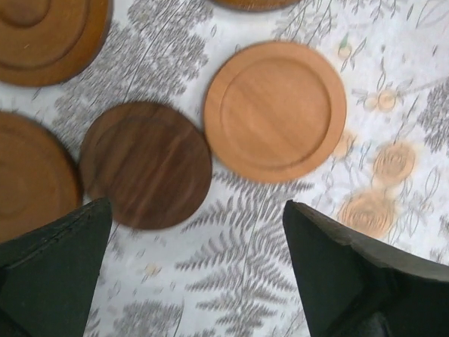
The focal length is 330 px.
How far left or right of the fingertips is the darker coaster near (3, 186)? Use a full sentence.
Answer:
The lateral offset of the darker coaster near (3, 186) from the gripper fingertips is 13.5 centimeters to the left.
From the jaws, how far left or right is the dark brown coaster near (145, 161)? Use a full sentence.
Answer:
The horizontal offset in the image from the tool tip to the dark brown coaster near (145, 161) is 3.5 centimeters to the left.
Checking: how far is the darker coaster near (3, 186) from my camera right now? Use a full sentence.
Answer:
The photo places the darker coaster near (3, 186) at a depth of 22.2 centimeters.
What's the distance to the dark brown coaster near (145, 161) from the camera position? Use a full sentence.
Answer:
The range from the camera to the dark brown coaster near (145, 161) is 21.6 centimeters.
